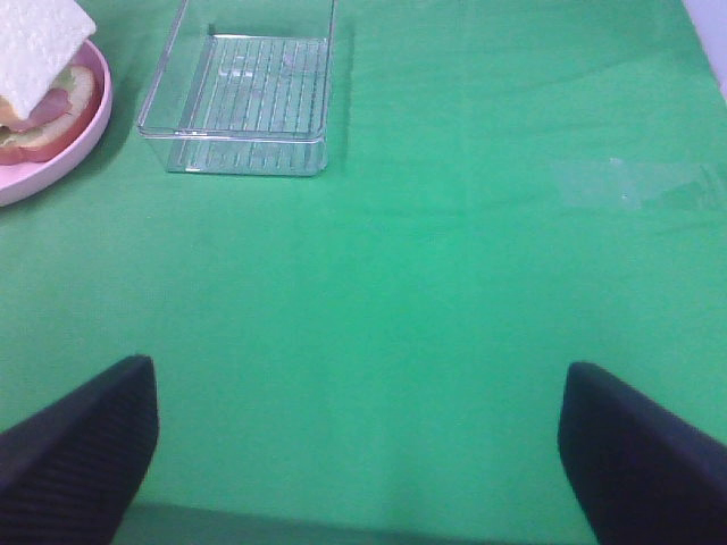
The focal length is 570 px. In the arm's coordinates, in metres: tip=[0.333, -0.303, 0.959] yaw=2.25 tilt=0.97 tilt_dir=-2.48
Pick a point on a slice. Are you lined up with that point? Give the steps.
Slice: at (39, 144)
Where the gripper would land if lowered straight down: (342, 543)
Error right in the image ~ -0.225 m
Error up in the image ~ 0.260 m
Image right, in the arm's axes = (cos(yaw), sin(yaw)) = (cos(2.25), sin(2.25)) = (-0.628, 0.778)
Image up, in the arm's axes = (-sin(yaw), cos(yaw)) = (-0.778, -0.628)
Move = error right * image right + error up * image up = -0.225 * (-0.628, 0.778) + 0.260 * (-0.778, -0.628) = (-0.061, -0.338) m
Goal = tip + move = (0.333, -0.303) + (-0.061, -0.338) = (0.272, -0.641) m
Length of the move = sqrt((-0.061)**2 + (-0.338)**2) = 0.343 m
Lined up (within 0.02 m)? 0.343 >= 0.02, so no
